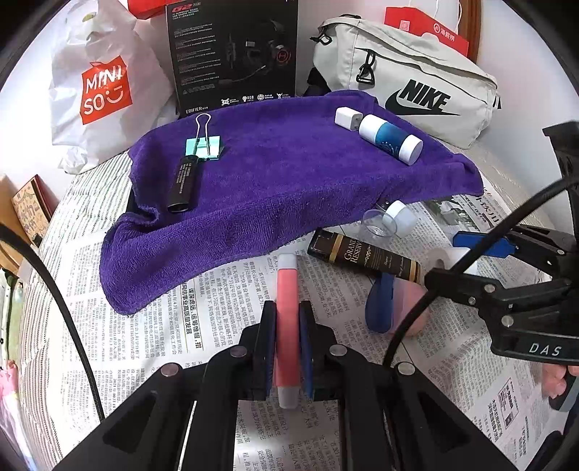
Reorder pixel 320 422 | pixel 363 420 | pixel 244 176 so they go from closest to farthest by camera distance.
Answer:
pixel 363 420 → pixel 320 422 → pixel 244 176

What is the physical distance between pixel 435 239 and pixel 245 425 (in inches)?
7.63

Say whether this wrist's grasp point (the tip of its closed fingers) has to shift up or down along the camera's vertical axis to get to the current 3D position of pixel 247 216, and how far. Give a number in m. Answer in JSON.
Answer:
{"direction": "up", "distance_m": 0.055}

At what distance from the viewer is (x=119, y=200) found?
0.634ft

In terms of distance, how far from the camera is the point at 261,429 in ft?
0.278

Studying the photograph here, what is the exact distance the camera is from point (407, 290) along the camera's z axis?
11.2cm

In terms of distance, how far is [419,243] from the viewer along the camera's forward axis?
157 mm

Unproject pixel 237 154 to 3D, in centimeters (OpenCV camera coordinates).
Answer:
(-5.3, -10.5, 22.0)

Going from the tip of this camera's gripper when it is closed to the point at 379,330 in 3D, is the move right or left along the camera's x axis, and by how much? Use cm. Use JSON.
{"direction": "right", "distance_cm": 5.1}

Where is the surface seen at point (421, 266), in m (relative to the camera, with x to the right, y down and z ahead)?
(0.102, 0.011, 0.144)

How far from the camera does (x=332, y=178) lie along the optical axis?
0.195m

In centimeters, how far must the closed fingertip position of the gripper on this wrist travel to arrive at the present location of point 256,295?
2.0

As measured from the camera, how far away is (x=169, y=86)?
0.256m

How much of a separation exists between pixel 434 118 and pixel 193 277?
42.3 centimetres

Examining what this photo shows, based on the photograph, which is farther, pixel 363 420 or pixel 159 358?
pixel 159 358

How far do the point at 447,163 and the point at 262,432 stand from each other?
0.870 feet

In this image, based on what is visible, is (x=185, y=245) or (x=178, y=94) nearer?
(x=185, y=245)

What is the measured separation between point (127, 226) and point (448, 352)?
0.731 feet

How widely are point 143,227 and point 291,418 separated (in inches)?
5.75

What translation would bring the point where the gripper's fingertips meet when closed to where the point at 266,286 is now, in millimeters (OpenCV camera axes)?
(-12, -13, 7)

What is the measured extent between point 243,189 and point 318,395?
0.545 feet

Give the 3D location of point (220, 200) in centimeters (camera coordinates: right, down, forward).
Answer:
(-5.5, -4.3, 17.7)

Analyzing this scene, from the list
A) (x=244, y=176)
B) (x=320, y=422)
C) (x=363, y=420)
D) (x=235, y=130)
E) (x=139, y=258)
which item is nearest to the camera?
(x=363, y=420)

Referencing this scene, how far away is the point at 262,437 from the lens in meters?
0.082

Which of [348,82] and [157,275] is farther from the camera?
[348,82]

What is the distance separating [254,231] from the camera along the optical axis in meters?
0.134

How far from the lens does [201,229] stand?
0.396 ft
